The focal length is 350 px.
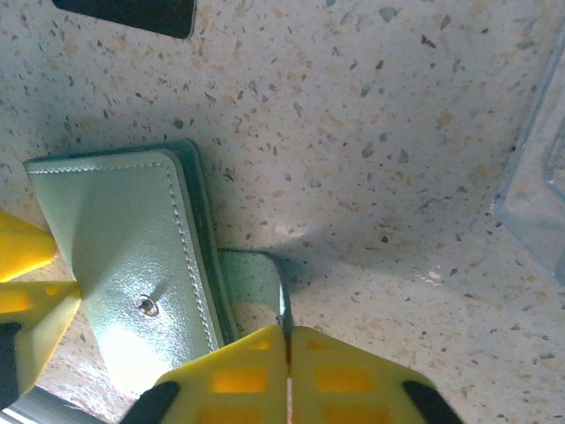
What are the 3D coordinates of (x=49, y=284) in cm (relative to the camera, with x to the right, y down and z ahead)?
(-9.2, 2.7, 13.4)

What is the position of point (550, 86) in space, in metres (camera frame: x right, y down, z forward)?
(0.061, -0.030, 0.079)

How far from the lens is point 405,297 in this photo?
11.0 centimetres

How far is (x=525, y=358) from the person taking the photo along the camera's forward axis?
4.11 inches

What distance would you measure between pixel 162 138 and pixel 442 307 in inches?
4.25

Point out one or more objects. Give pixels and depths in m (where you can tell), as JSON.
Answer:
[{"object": "thin glossy credit card", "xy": [132, 12]}, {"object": "pale green card holder", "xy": [115, 238], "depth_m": 0.123}, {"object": "clear crinkly plastic pouch", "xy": [538, 177]}]

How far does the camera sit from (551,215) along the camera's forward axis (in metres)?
0.088

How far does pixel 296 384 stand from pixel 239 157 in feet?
0.237

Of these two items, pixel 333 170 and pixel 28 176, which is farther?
pixel 28 176

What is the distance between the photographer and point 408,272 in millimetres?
107

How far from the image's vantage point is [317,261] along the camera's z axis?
0.117 m

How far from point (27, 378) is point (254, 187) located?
10.5 centimetres

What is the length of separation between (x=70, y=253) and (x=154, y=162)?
0.065 meters

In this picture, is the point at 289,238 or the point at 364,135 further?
the point at 289,238

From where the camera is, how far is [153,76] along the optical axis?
0.112 meters

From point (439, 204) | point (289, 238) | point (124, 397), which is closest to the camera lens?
point (439, 204)

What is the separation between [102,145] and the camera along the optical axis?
0.130 meters

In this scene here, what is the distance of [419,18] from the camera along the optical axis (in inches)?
3.24
